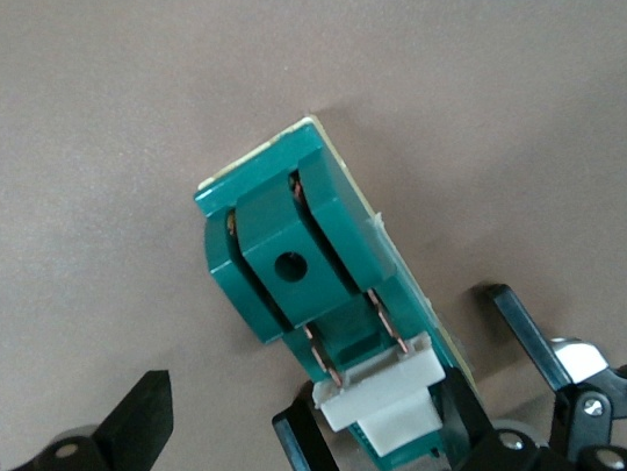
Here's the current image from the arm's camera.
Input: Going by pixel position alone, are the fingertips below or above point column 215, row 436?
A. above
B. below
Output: A.
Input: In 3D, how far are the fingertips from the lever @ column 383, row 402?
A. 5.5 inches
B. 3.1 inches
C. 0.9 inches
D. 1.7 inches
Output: D.
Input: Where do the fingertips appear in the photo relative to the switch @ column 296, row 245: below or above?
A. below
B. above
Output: A.
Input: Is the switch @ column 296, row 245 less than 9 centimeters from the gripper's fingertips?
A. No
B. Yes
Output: B.
